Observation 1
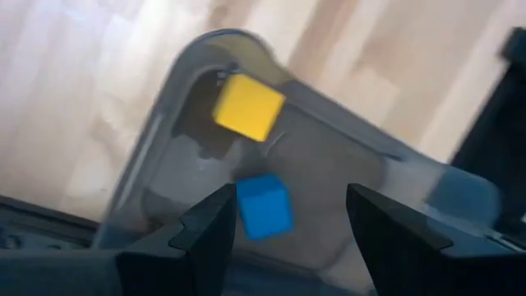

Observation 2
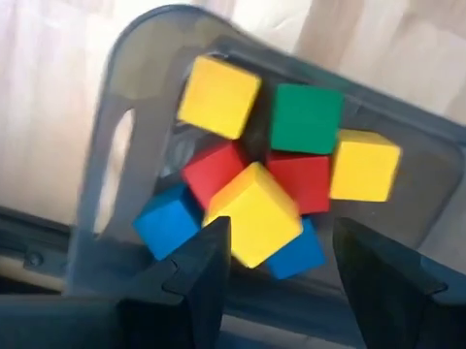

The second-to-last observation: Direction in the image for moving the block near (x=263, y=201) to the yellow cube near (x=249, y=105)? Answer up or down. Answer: up
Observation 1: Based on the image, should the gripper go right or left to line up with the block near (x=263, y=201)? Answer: left
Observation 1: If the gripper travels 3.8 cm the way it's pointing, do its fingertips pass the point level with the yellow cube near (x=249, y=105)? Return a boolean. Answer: false
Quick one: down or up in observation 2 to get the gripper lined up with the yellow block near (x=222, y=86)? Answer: up
